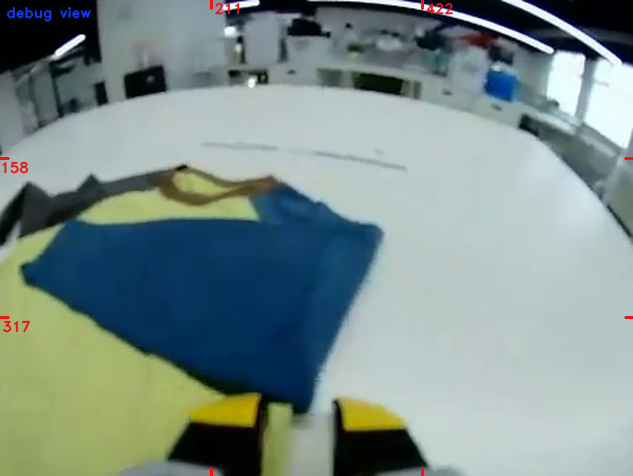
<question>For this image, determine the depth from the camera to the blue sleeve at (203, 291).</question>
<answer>About 0.165 m</answer>
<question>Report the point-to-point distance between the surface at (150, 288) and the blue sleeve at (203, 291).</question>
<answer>About 0.038 m</answer>
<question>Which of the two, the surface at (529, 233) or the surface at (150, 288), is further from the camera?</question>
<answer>The surface at (529, 233)</answer>
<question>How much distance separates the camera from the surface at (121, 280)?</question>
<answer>About 0.169 m</answer>
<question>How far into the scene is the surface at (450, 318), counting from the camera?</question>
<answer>About 0.154 m</answer>
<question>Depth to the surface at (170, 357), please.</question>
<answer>About 0.129 m</answer>
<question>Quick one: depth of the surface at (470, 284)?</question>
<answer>About 0.175 m</answer>
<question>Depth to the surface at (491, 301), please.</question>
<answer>About 0.162 m</answer>
